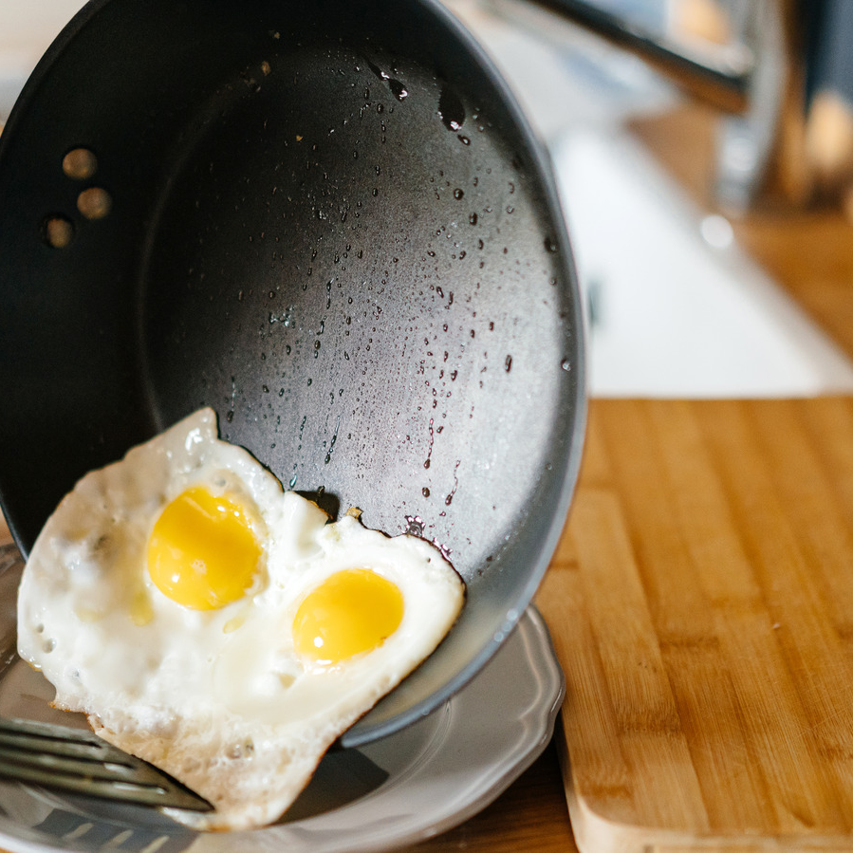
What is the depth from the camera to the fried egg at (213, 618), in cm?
58.3
